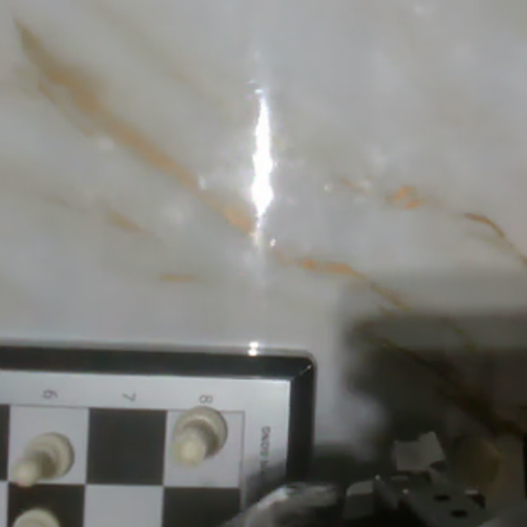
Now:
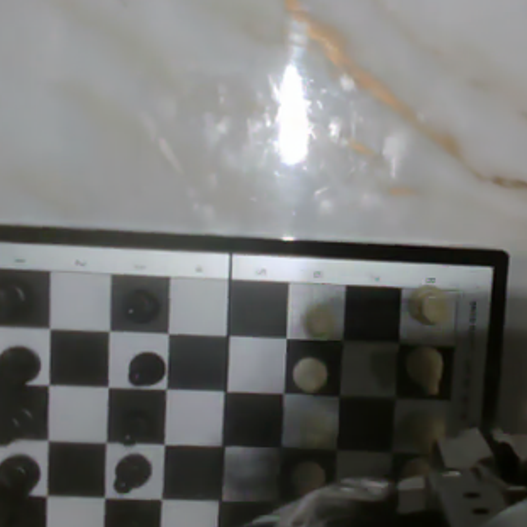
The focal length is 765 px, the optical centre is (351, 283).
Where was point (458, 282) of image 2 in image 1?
[243, 401]
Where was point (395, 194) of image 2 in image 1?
[169, 281]
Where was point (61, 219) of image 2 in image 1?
out of view
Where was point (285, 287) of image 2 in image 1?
[5, 411]
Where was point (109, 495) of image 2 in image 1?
out of view
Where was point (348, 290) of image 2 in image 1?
[92, 414]
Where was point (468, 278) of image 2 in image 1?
[257, 396]
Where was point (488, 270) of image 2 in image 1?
[285, 384]
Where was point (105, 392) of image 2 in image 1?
out of view
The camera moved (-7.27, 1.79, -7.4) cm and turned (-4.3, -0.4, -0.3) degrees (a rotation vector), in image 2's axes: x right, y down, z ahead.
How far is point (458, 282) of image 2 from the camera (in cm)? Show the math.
Match in image 1: (243, 401)
Lens distortion: small
Without the rotation = (243, 401) rotated by (4.3, 0.4, 0.3) degrees = (249, 342)
Parallax in x = 249 - 458 = -209 px
Pixels from centre = 249 - 351 = -102 px
Depth = (focal length × move right - pixels from centre × move ahead) / parallax = (765 × (-7.27) - (-102) × (-7.4)) / (-209) = (-5561.55 - 754.8) / (-209) = -6316.35 / (-209) = 30.2 cm
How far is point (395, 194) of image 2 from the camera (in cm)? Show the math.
Match in image 1: (169, 281)
Lens distortion: small
Without the rotation = (169, 281) rotated by (4.3, 0.4, 0.3) degrees = (174, 223)
Parallax in x = 174 - 395 = -221 px
Pixels from centre = 174 - 351 = -177 px
Depth = (focal length × move right - pixels from centre × move ahead) / parallax = (765 × (-7.27) - (-177) × (-7.4)) / (-221) = (-5561.55 - 1309.8) / (-221) = -6871.35 / (-221) = 31.1 cm
